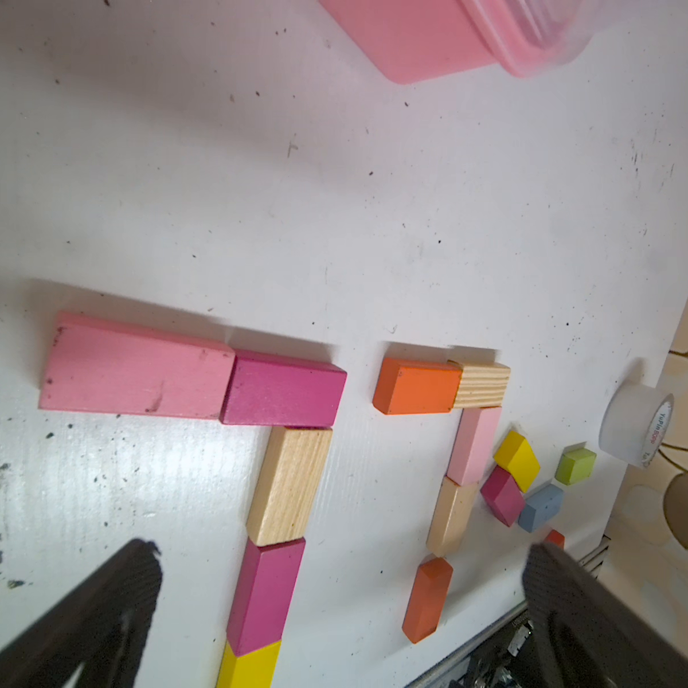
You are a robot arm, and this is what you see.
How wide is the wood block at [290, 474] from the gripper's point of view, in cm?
It's about 3.2 centimeters across.
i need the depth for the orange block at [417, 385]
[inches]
The camera is 9.1 inches from the orange block at [417, 385].
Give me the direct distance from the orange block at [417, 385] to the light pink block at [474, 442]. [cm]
Straight line: 9.1 centimeters.
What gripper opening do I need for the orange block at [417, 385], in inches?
About 1.2 inches.
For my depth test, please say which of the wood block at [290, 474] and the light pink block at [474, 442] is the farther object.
The light pink block, by depth.
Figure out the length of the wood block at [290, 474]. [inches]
About 2.3 inches.
